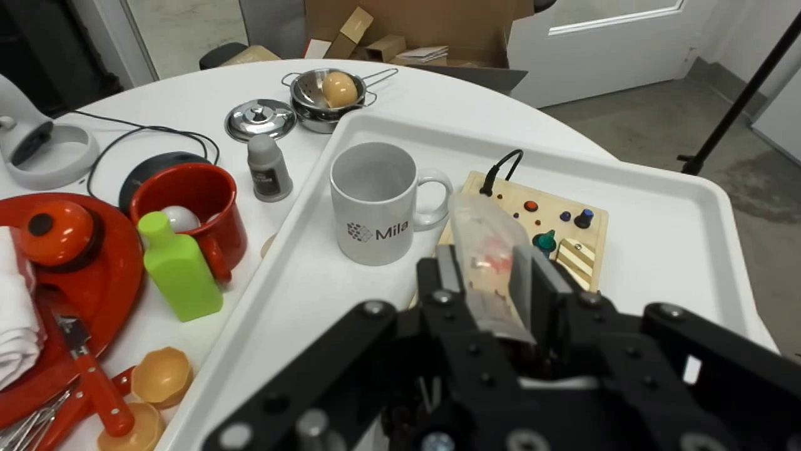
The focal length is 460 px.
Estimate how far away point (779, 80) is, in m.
2.115
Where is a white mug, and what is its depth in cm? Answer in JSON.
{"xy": [375, 207], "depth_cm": 39.6}
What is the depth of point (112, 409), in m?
0.343
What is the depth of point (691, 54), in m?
2.370
